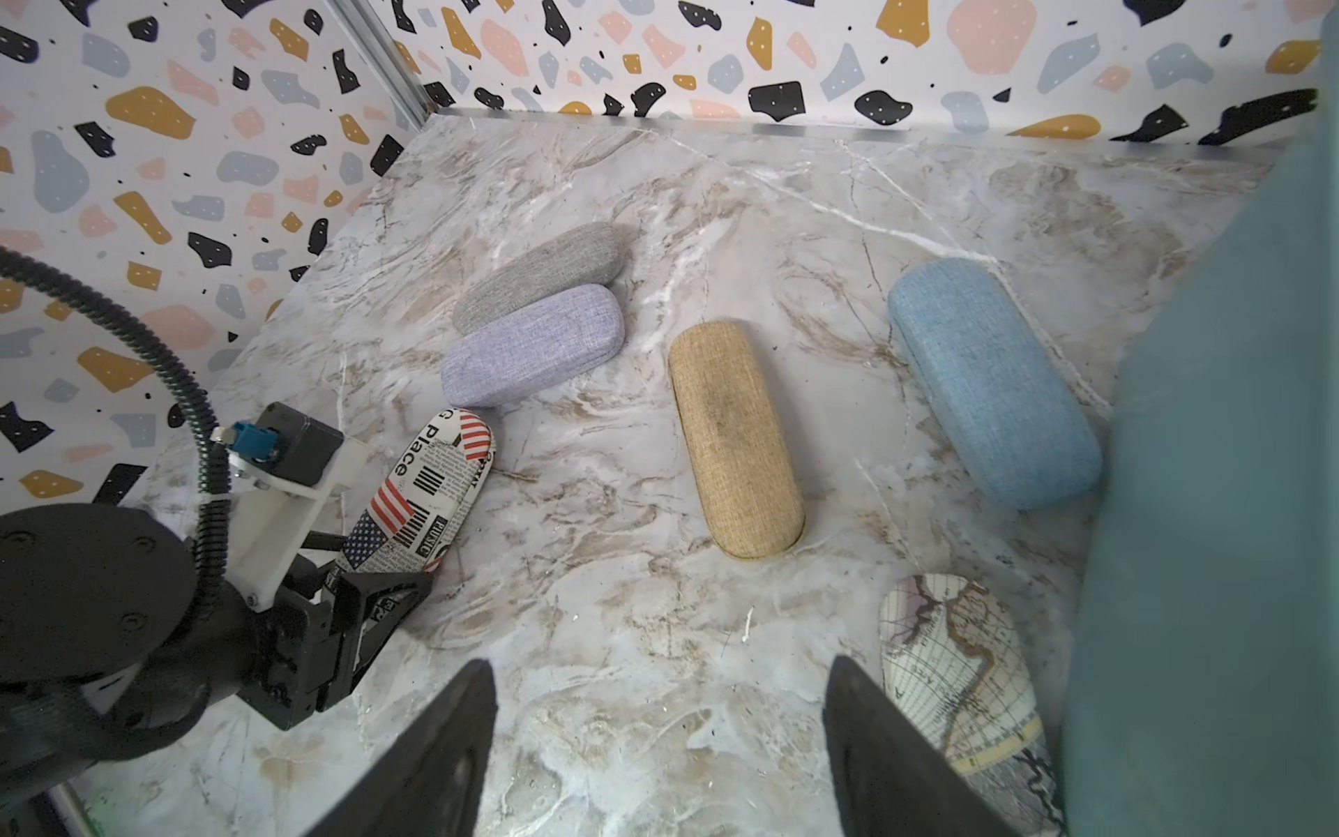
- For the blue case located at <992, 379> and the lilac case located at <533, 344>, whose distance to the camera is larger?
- Looks like the lilac case.
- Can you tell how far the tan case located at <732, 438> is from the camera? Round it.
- Roughly 29 cm.
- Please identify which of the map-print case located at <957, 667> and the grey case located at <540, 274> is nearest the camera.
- the map-print case
